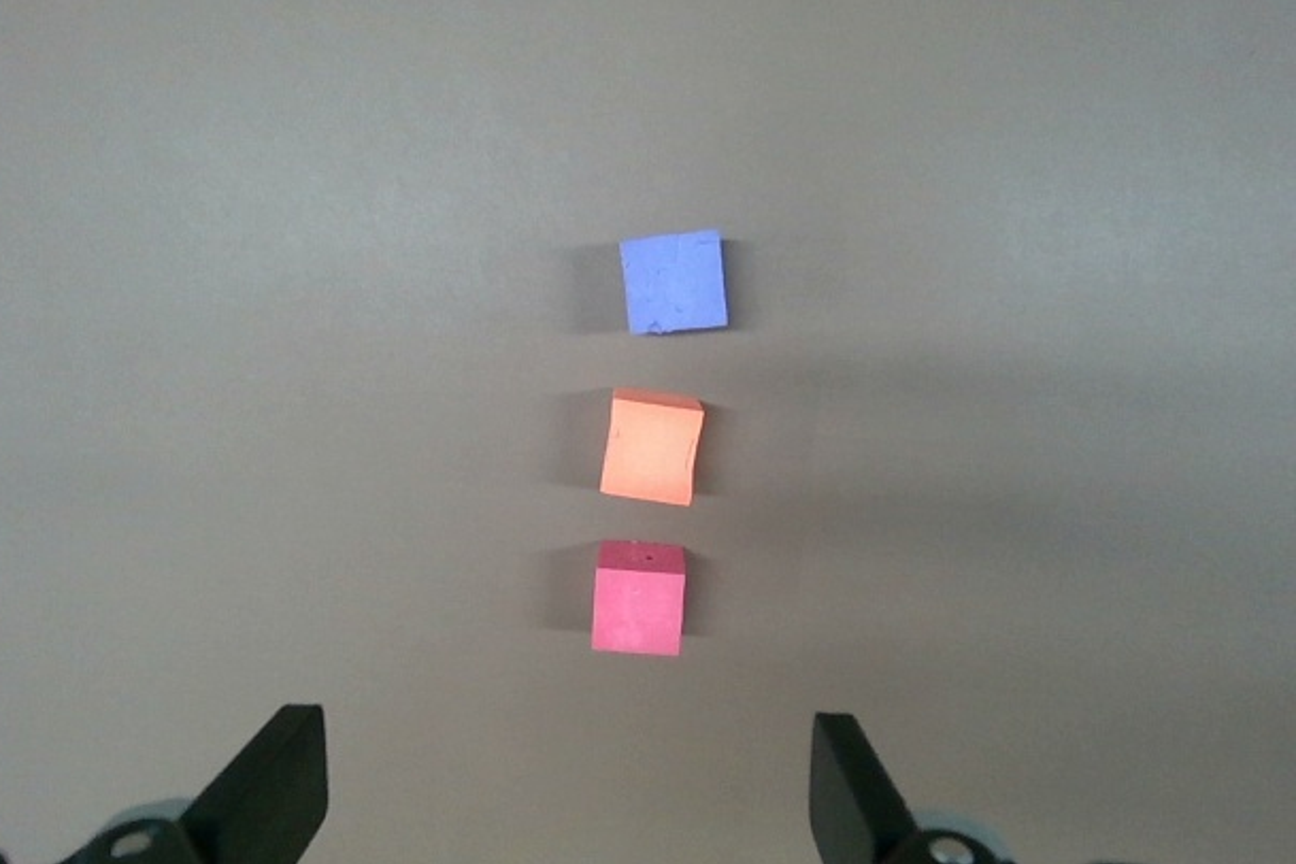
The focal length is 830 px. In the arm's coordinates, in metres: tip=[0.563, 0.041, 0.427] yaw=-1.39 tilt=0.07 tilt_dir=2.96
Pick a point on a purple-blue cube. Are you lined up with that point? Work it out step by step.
Purple-blue cube: pixel (673, 281)
Spot straight below the gripper: (620, 454)
Offset right in the picture: about 0.034 m
Offset up in the picture: about 0.110 m
Picture right, in the arm's axes = (cos(yaw), sin(yaw)) = (cos(-1.39), sin(-1.39)) = (0.180, -0.984)
Picture up, in the arm's axes = (-sin(yaw), cos(yaw)) = (0.984, 0.180)
Move = offset right * picture right + offset up * picture up = 0.034 * (0.180, -0.984) + 0.110 * (0.984, 0.180) = (0.114, -0.014) m
Target = tip + move = (0.563, 0.041) + (0.114, -0.014) = (0.677, 0.027) m
Distance to move = sqrt(0.114^2 + (-0.014)^2) = 0.115 m
Lined up (within 0.02 m)? 0.115 >= 0.02, so no
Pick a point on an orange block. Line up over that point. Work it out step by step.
Orange block: pixel (654, 447)
Spot straight below the gripper: (620, 454)
Offset right in the picture: about 0.021 m
Offset up in the picture: about 0.004 m
Picture right, in the arm's axes = (cos(yaw), sin(yaw)) = (cos(-1.39), sin(-1.39)) = (0.180, -0.984)
Picture up, in the arm's axes = (-sin(yaw), cos(yaw)) = (0.984, 0.180)
Move = offset right * picture right + offset up * picture up = 0.021 * (0.180, -0.984) + 0.004 * (0.984, 0.180) = (0.008, -0.020) m
Target = tip + move = (0.563, 0.041) + (0.008, -0.020) = (0.571, 0.021) m
Distance to move = sqrt(0.008^2 + (-0.020)^2) = 0.022 m
Already lined up (within 0.02 m)? 0.022 >= 0.02, so no
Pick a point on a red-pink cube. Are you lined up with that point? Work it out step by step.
Red-pink cube: pixel (639, 599)
Spot straight below the gripper: (620, 454)
Offset right in the picture: about 0.010 m
Offset up in the picture: about -0.098 m
Picture right, in the arm's axes = (cos(yaw), sin(yaw)) = (cos(-1.39), sin(-1.39)) = (0.180, -0.984)
Picture up, in the arm's axes = (-sin(yaw), cos(yaw)) = (0.984, 0.180)
Move = offset right * picture right + offset up * picture up = 0.010 * (0.180, -0.984) + (-0.098) * (0.984, 0.180) = (-0.095, -0.027) m
Target = tip + move = (0.563, 0.041) + (-0.095, -0.027) = (0.468, 0.014) m
Distance to move = sqrt((-0.095)^2 + (-0.027)^2) = 0.099 m
Lined up (within 0.02 m)? 0.099 >= 0.02, so no
